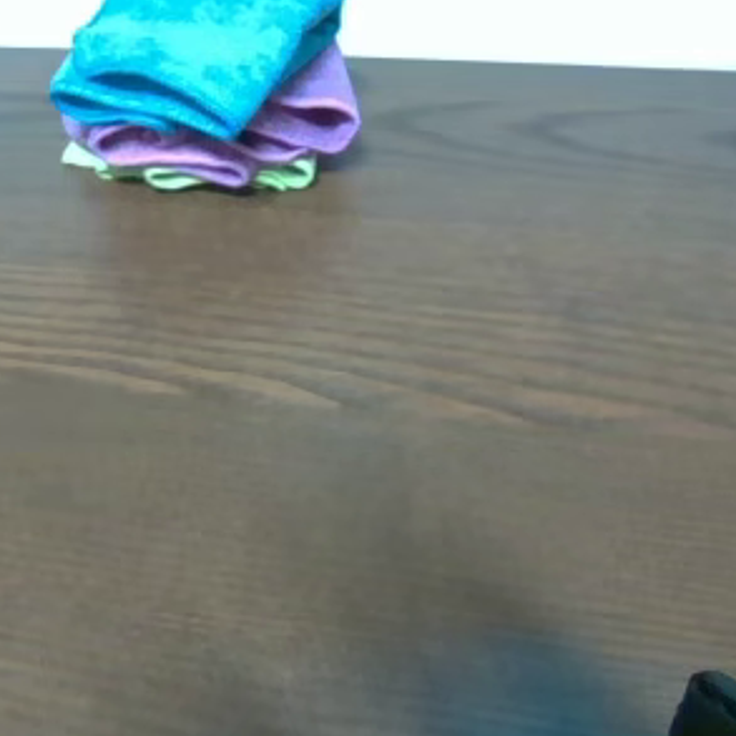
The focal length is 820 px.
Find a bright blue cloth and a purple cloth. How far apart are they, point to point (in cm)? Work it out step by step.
Bright blue cloth: pixel (194, 41), depth ≈ 38.9 cm
Purple cloth: pixel (307, 121), depth ≈ 42.6 cm
Offset in the image plane ≈ 6.0 cm
Depth offset = 42.6 − 38.9 = 3.7 cm
Distance = √(offset in the image plane² + depth offset²) = √(6.0² + 3.7²) = 7.0 cm
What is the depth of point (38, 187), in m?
0.450
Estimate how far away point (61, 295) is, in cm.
38.0
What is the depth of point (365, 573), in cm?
26.7
